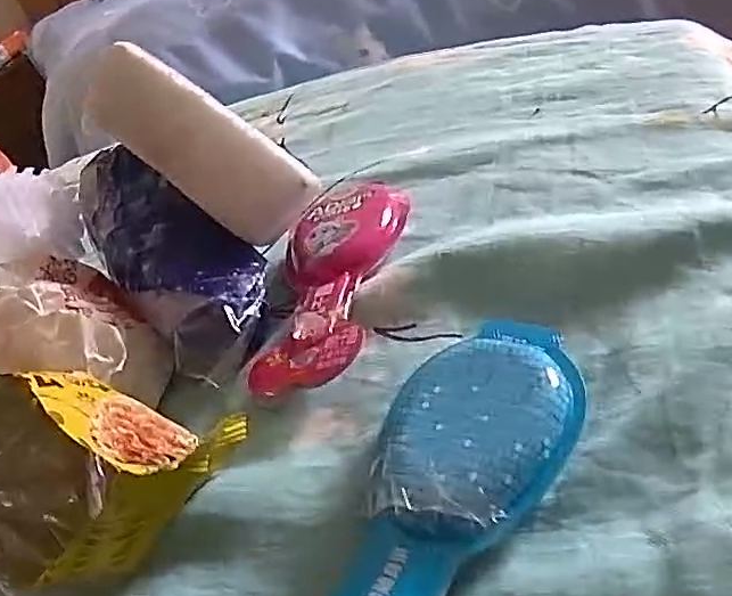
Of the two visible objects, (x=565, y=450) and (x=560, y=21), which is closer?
(x=565, y=450)

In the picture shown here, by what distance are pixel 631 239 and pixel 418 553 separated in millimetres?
109

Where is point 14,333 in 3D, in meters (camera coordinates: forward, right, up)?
(0.182, -0.099, -0.006)

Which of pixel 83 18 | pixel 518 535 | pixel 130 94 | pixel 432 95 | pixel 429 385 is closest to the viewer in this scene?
pixel 518 535

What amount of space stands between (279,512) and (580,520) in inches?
2.75

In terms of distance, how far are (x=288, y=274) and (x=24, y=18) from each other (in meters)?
2.445

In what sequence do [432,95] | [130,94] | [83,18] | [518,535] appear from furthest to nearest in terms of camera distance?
[83,18]
[432,95]
[130,94]
[518,535]

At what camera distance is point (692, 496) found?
0.123m

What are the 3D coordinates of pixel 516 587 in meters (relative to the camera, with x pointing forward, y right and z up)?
(0.123, 0.029, -0.054)

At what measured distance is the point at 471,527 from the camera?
127 mm

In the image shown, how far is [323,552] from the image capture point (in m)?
0.146

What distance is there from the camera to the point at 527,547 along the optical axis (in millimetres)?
130

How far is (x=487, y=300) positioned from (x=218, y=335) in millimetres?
75

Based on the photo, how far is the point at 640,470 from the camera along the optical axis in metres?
0.133

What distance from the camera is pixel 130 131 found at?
8.08 inches

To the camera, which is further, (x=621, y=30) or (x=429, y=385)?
(x=621, y=30)

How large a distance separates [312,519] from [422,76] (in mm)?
261

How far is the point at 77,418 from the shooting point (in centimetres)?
14.1

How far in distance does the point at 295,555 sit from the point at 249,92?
0.436m

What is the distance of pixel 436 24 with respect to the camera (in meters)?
0.562

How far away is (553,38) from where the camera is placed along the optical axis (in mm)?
348

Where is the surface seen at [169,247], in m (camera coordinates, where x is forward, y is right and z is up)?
(0.210, -0.060, 0.017)

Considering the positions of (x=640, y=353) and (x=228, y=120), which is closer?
(x=640, y=353)
